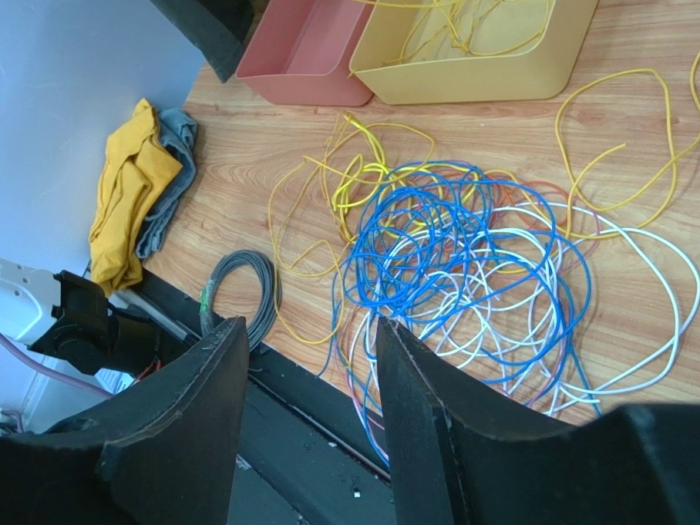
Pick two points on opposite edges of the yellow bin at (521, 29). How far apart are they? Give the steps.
Actual size ≈ 19.1 cm
Edge pixels: (355, 49), (580, 49)
Size in pixels = 580 - 355 = 225 px
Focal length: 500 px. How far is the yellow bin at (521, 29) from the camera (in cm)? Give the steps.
Depth = focal length · actual size / size in pixels = 500 · 19.1 / 225 = 42.4 cm
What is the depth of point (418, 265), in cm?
39.7
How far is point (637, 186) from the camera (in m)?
0.316
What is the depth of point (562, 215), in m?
0.341
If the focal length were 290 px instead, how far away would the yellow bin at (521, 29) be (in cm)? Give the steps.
Depth = focal length · actual size / size in pixels = 290 · 19.1 / 225 = 24.6 cm
